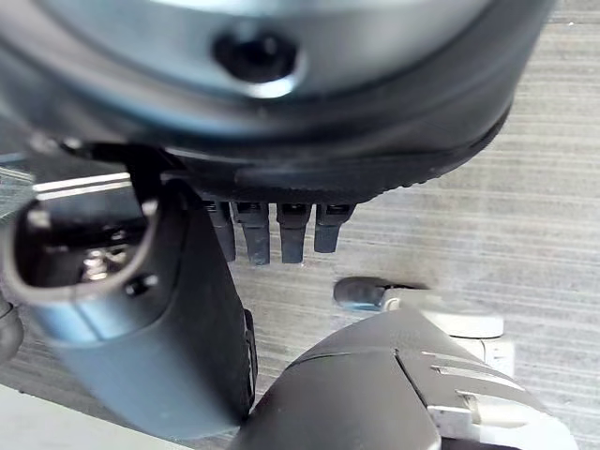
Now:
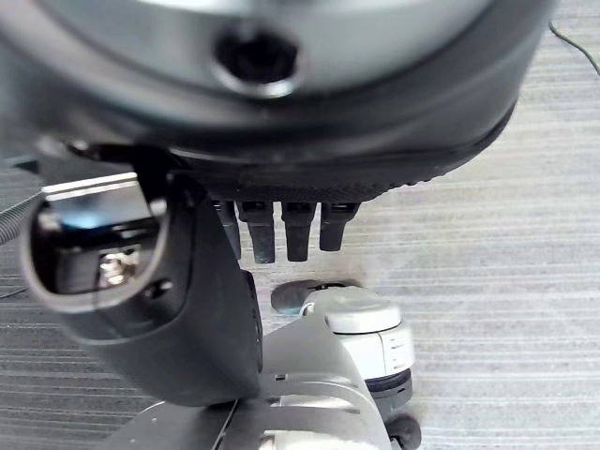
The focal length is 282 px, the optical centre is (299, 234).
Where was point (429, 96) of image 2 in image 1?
on the gripper
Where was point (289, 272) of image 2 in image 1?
[355, 266]
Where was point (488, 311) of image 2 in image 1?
[570, 340]
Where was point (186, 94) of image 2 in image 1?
moved
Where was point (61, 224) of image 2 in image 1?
moved
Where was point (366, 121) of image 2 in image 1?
on the gripper
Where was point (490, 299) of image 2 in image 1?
[575, 327]
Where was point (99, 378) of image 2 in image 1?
hidden
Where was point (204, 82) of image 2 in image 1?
moved
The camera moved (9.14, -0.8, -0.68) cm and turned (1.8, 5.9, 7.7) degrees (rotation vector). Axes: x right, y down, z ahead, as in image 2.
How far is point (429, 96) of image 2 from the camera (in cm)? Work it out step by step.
In image 1: it moves with the camera, so can't triangulate
Estimated depth ≈ 5.5 cm
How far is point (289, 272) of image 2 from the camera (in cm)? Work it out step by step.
In image 1: (355, 266)
Lens distortion: small
Without the rotation = (355, 266) rotated by (-1.8, -5.9, -7.7) degrees = (330, 269)
Parallax in x = 330 - 289 = 41 px
Pixels from centre = 330 - 299 = 31 px
Depth = (focal length × move right - pixels from centre × move ahead) / parallax = (282 × 9.14 - 31 × (-0.68)) / 41 = (2577.48 - (-21.08)) / 41 = 2598.56 / 41 = 63.4 cm
